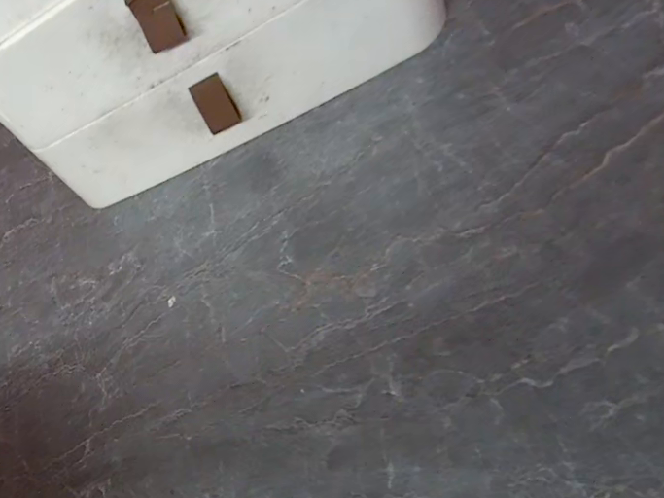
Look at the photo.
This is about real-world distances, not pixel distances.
**Tell me how far it is between the spot at (546,119) and the spot at (240,169).**
Looks like 17.4 cm.

**76 cm — is the spot at (160,422) closer than that to the camera? (yes/no)**
Yes.

**Which is nearer to the camera, would you say: the spot at (296,31) or the spot at (121,209)?**
The spot at (296,31) is nearer.

**quick q: the spot at (172,126) under 100 cm from the cam? (yes/no)**
Yes.

**Find the distance between the spot at (546,119) and the camera.**
I'd say 41.3 cm.

**in the picture how much farther away the spot at (240,169) is than the spot at (68,477)**
About 7.3 cm.

**Judging from the image, how far is the spot at (121,209) from the spot at (160,422)?**
Best guess: 17.0 cm.

**Work out how far the spot at (68,477) is from the spot at (296,31).**
Looks like 29.3 cm.

